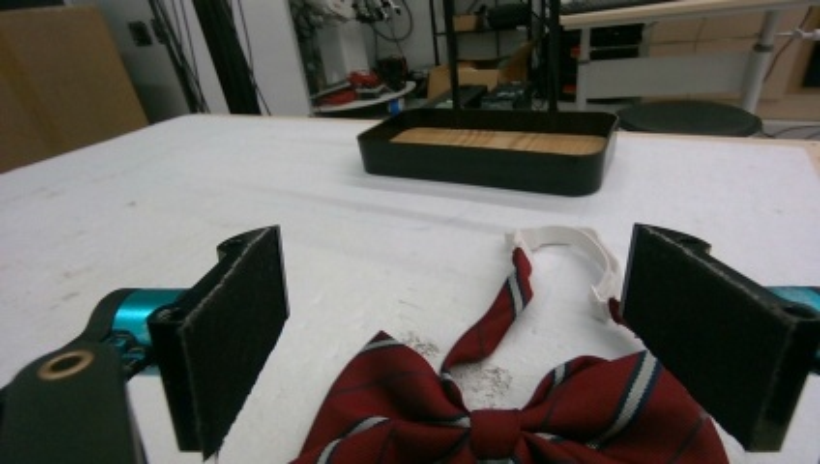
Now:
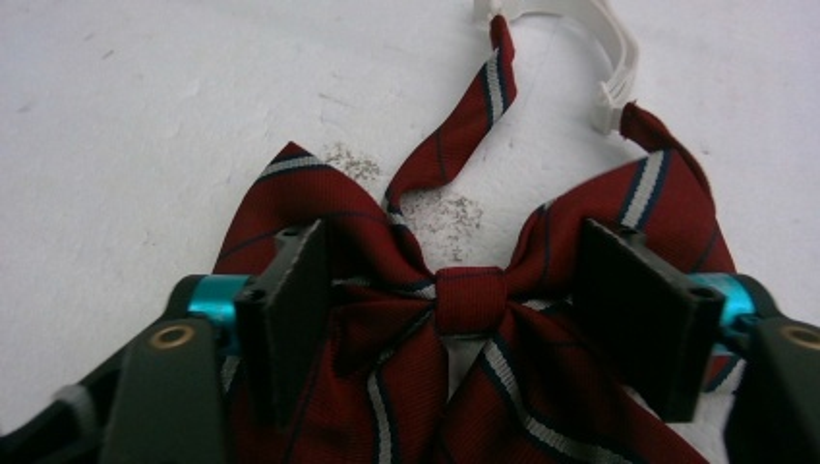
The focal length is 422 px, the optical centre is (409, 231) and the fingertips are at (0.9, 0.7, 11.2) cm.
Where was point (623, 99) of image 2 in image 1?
[608, 296]
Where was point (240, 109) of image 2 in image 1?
[347, 311]
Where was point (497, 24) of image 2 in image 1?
[517, 252]
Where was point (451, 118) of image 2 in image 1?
[488, 314]
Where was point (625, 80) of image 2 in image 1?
[610, 283]
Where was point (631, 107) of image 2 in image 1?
[613, 301]
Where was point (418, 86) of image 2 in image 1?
[467, 294]
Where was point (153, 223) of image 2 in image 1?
[285, 383]
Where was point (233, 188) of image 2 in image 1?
[338, 361]
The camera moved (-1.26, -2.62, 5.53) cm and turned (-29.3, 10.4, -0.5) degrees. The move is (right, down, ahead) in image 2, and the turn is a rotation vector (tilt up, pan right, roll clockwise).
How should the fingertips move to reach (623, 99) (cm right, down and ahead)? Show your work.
Same point in image 1: (608, 296)
Lens distortion: small
Without the rotation = (608, 296) rotated by (29.3, -10.4, 0.5) degrees = (528, 77)
Parallax in x = 528 - 623 = -95 px
Pixels from centre = 528 - 409 = 119 px
Depth = (focal length * move right - pixels from centre * move ahead) / parallax = (422 * (-1.26) - 119 * 5.53) / (-95) = (-531.72 - 658.07) / (-95) = -1189.79 / (-95) = 12.5 cm
Right of the camera = (x - centre x) * depth / focal length = (623 - 409) * 12.5 / 422 = 6.3 cm
Down from the camera = (y - centre y) * depth / focal length = (99 - 231) * 12.5 / 422 = -3.9 cm
Offset = (right, down, depth) - fingertips = (6.3, -3.9, 12.5) - (0.9, 0.7, 11.2) = (5.4, -4.6, 1.3) cm
Between the fingers? no
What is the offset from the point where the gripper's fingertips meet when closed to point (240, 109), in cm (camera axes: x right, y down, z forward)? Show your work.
Same point in image 1: (347, 311)
Lens distortion: small
Without the rotation = (347, 311) rotated by (29.3, -10.4, 0.5) degrees = (260, 86)
Parallax in y = 86 - 109 = -23 px
Pixels from centre = 86 - 231 = -145 px
Depth = (focal length * move down - pixels from centre * move ahead) / parallax = (422 * (-2.62) - (-145) * 5.53) / (-23) = (-1105.64 - (-801.85)) / (-23) = -303.79 / (-23) = 13.2 cm
Right of the camera = (x - centre x) * depth / focal length = (240 - 409) * 13.2 / 422 = -5.3 cm
Down from the camera = (y - centre y) * depth / focal length = (109 - 231) * 13.2 / 422 = -3.8 cm
Offset = (right, down, depth) - fingertips = (-5.3, -3.8, 13.2) - (0.9, 0.7, 11.2) = (-6.2, -4.5, 2.0) cm
Between the fingers? no
